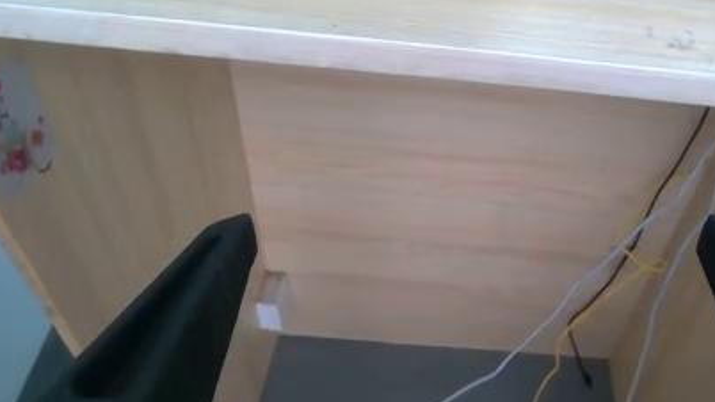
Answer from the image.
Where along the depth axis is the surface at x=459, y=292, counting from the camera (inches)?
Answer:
The estimated depth of the surface at x=459, y=292 from the camera is 46.1 in.
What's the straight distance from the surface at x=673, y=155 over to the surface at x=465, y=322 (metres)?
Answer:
Going straight from the surface at x=673, y=155 to the surface at x=465, y=322 covers 0.548 m.
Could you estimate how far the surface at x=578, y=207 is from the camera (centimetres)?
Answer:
Measured from the camera, the surface at x=578, y=207 is 98.5 cm away.
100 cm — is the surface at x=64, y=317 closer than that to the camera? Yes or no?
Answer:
Yes.
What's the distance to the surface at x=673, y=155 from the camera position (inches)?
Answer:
Seen from the camera, the surface at x=673, y=155 lies at a depth of 35.1 in.
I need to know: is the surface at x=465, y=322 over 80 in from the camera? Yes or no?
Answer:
No.
